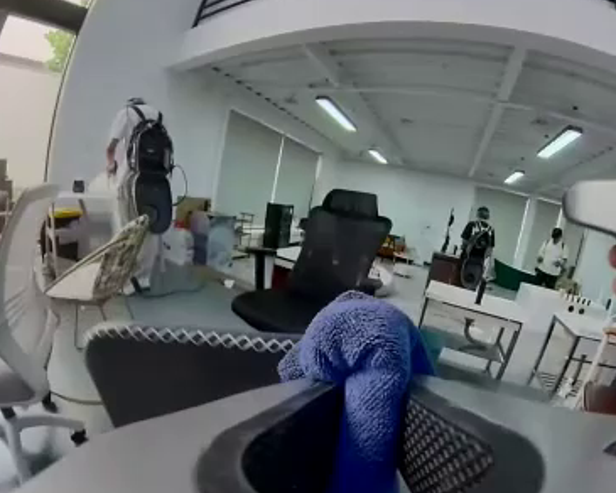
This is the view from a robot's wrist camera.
Estimate depth: the surface at [370, 252]. (in meters) Round it. Answer in a sentence.
The surface at [370, 252] sits 1.5 m from the camera.

Please report the distance between the lens and the surface at [220, 125]. (in meters) Round it. Answer in a sentence.
The photo places the surface at [220, 125] at a depth of 4.1 m.

please estimate depth for the surface at [232, 117]
(in meters) Round it. Answer in a sentence.
The range from the camera to the surface at [232, 117] is 4.3 m.

How far is the surface at [159, 169] from where the picture was taken? (in meters) Round it. Answer in a sentence.
In this image, the depth of the surface at [159, 169] is roughly 1.9 m.

From this vantage point, how far off is the surface at [333, 240]? (in meters) Round it. Answer in a sentence.
The distance between the lens and the surface at [333, 240] is 1.6 m.

Tell me the distance from the camera to the surface at [395, 85]. (in meters) Round it. Answer in a sentence.
The distance between the lens and the surface at [395, 85] is 2.9 m.

How far apart, point to point, are the surface at [232, 117] and the surface at [370, 252]? (in meters) Round it. Answer in a sentence.
The surface at [370, 252] lies at a distance from the surface at [232, 117] of about 4.0 m.

